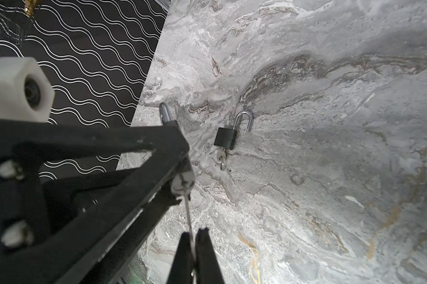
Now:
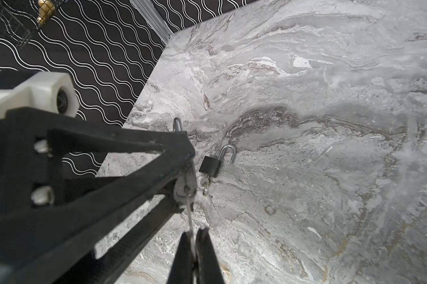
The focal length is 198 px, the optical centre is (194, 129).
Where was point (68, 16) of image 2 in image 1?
[60, 2]
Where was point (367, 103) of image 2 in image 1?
[425, 26]
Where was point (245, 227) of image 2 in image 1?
[269, 200]
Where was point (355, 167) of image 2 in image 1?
[409, 116]
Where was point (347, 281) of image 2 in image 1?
[401, 258]
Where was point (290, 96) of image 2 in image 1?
[314, 39]
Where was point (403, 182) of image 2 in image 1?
out of view
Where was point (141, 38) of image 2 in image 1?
[141, 10]
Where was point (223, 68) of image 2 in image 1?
[231, 23]
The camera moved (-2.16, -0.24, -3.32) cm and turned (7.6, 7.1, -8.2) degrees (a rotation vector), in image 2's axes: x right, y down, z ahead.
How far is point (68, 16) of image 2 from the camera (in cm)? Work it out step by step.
Same point in image 1: (60, 2)
Lens distortion: small, but non-square pixels can throw off triangulation
Depth ≈ 53.5 cm
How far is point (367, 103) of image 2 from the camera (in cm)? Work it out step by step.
Same point in image 1: (425, 26)
Lens distortion: small, but non-square pixels can throw off triangulation
Depth ≈ 24.7 cm
